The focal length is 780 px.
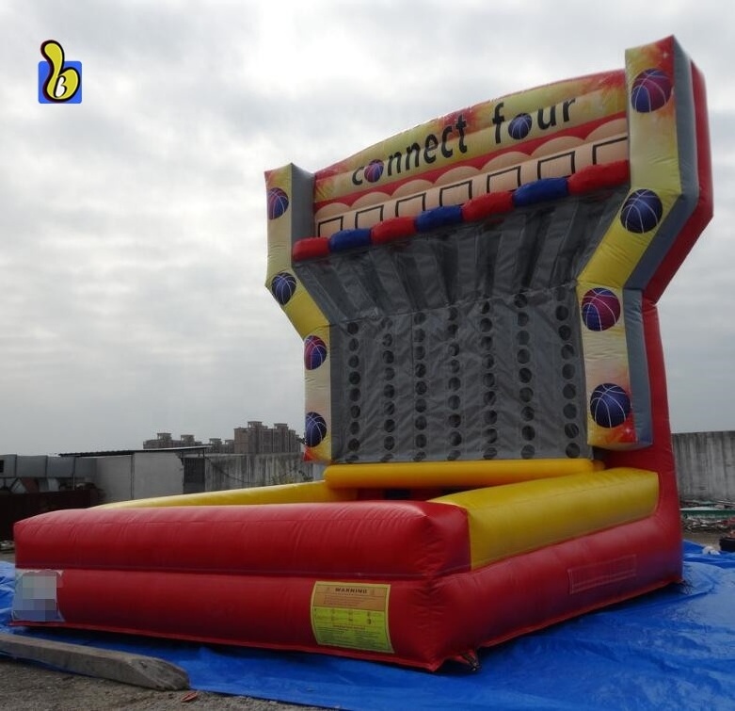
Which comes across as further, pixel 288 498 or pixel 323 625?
pixel 288 498

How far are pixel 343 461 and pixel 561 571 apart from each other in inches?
96.8

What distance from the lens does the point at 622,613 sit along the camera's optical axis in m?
4.02

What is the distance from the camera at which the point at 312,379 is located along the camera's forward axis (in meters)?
5.99

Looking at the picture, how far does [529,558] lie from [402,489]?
2196mm

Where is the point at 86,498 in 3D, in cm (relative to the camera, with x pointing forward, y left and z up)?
(1164, 419, -213)

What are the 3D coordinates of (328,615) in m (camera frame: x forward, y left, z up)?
(3.11, 0.15, -1.03)

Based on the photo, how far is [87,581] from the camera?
3.86 metres

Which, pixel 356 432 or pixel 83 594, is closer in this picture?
pixel 83 594

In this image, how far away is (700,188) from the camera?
4617 mm

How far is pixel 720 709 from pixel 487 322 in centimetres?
305

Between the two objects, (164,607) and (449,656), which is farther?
(164,607)

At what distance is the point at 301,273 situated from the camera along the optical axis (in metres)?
5.99

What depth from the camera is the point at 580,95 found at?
509 centimetres

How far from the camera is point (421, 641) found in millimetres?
2926

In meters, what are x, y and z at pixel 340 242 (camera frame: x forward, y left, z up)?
(5.73, 0.20, 0.83)

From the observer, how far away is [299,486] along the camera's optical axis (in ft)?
17.9

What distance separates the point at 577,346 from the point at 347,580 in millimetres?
2437

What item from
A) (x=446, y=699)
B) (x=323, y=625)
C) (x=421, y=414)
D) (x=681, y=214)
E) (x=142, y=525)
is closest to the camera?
(x=446, y=699)

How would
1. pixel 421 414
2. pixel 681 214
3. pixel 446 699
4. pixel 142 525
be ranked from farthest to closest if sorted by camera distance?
pixel 421 414 > pixel 681 214 > pixel 142 525 > pixel 446 699

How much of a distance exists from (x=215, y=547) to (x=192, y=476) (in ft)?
36.0

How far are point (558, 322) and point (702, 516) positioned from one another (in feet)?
17.8

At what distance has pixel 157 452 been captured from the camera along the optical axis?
522 inches
